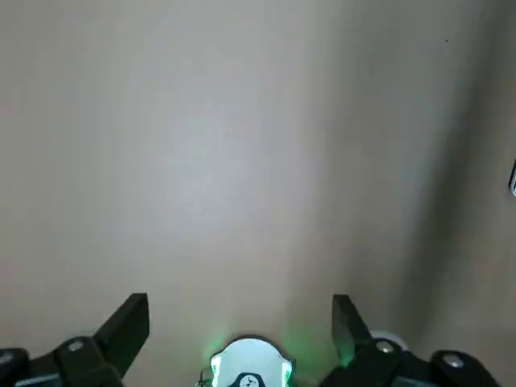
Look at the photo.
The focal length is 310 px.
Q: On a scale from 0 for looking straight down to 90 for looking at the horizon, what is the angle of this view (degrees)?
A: 17°
